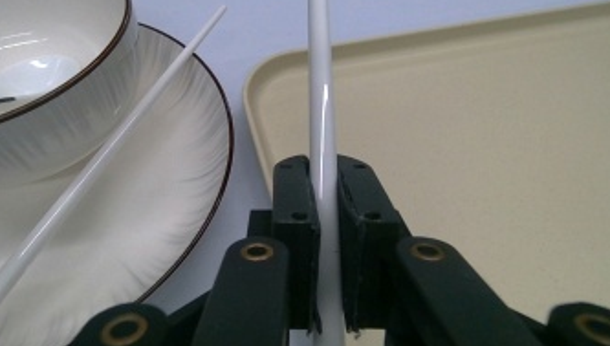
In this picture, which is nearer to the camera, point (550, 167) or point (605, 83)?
point (550, 167)

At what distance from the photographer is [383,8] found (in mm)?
282

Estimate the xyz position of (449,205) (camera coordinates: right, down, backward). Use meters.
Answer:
(0.069, 0.016, -0.195)

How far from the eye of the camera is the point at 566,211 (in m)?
0.200

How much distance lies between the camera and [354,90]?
0.760 feet

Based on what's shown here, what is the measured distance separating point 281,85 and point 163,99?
66 mm

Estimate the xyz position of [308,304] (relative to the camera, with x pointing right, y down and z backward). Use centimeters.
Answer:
(0.1, 2.6, -7.9)

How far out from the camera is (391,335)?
0.259ft

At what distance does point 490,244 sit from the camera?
18.6 cm

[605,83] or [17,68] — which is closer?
[17,68]

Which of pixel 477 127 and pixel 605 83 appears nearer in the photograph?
pixel 477 127

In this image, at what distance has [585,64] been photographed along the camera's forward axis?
261mm

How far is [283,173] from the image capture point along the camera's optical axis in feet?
0.316

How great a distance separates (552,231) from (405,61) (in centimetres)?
12.4

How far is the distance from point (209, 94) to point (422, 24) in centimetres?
16.4

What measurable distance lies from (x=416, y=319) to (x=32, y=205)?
0.177 m

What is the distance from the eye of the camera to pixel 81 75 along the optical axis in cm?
12.7
